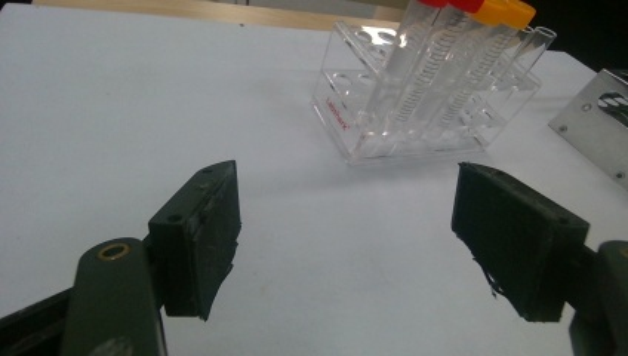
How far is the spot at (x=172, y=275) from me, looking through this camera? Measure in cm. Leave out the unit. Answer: 6.8
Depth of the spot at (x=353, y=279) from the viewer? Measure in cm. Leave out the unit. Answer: 18.2
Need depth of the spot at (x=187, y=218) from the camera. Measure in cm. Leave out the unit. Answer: 6.6
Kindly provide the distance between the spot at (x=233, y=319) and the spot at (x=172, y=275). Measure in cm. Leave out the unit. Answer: 9.6
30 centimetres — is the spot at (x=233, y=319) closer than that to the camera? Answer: Yes
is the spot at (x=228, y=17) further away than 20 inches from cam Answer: No
